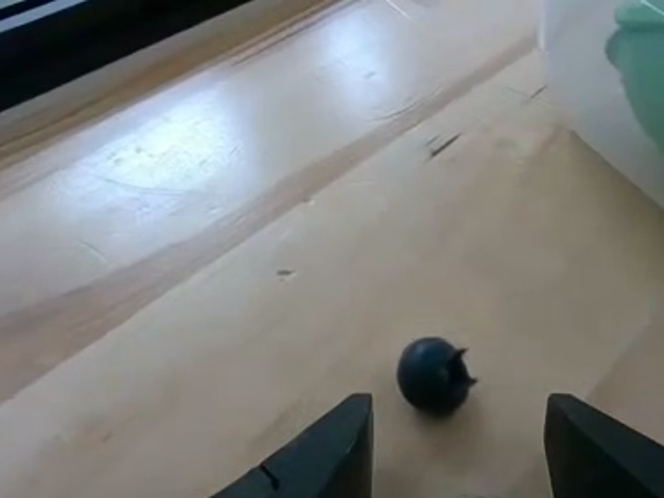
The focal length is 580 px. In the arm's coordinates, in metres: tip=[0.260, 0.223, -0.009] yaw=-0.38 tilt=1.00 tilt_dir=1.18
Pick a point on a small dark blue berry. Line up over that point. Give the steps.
Small dark blue berry: pixel (432, 376)
Where the gripper would land: (467, 446)
Offset right in the image ≈ -0.007 m
Offset up in the image ≈ 0.012 m
Image right, in the arm's axes = (cos(yaw), sin(yaw)) = (cos(-0.38), sin(-0.38)) = (0.929, -0.371)
Image up, in the arm's axes = (-sin(yaw), cos(yaw)) = (0.371, 0.929)
Move = offset right × image right + offset up × image up = -0.007 × (0.929, -0.371) + 0.012 × (0.371, 0.929) = (-0.002, 0.014) m
Target = tip + move = (0.260, 0.223) + (-0.002, 0.014) = (0.258, 0.237) m
Distance to move = √((-0.002)² + 0.014²) = 0.014 m
Lined up to begin with (within 0.02 m)? 0.014 < 0.02, so yes
